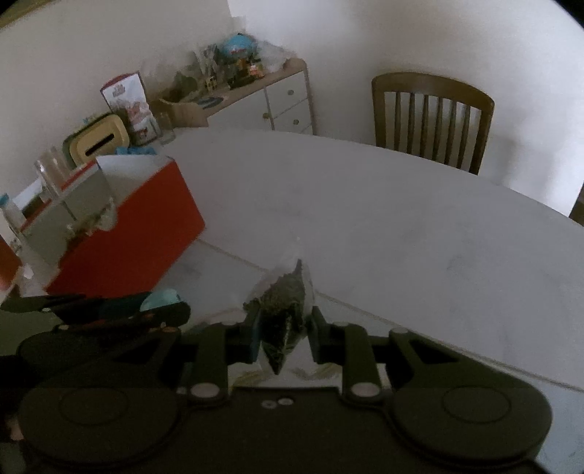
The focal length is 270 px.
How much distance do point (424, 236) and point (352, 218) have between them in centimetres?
8.9

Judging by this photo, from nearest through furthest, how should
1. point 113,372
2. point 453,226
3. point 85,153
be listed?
1. point 113,372
2. point 453,226
3. point 85,153

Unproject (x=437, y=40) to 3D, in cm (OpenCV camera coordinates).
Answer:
(51.8, -71.6, 61.9)

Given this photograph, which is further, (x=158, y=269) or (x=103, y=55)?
(x=103, y=55)

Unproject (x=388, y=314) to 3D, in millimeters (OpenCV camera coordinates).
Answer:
(92, 60, 230)

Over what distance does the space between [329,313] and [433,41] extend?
98.6cm

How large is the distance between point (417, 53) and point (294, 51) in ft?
1.691

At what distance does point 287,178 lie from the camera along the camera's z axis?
40.4 cm

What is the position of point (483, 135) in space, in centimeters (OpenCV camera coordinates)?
(66.2, -38.2, 68.1)

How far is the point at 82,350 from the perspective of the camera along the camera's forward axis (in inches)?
3.65

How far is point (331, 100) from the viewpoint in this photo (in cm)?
104.0

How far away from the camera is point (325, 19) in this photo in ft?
2.527

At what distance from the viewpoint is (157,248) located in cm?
29.4

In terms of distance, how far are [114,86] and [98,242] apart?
2.085 ft

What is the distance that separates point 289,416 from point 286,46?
50.05 inches

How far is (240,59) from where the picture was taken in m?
0.867

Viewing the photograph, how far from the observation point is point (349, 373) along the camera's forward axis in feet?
0.210

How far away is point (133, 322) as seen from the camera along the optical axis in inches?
5.44

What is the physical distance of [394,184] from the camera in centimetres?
35.3

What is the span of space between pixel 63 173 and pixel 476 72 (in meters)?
1.207

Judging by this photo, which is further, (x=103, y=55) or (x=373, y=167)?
(x=103, y=55)

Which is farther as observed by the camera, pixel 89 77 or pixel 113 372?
pixel 89 77

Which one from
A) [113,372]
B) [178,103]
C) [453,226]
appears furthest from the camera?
[178,103]
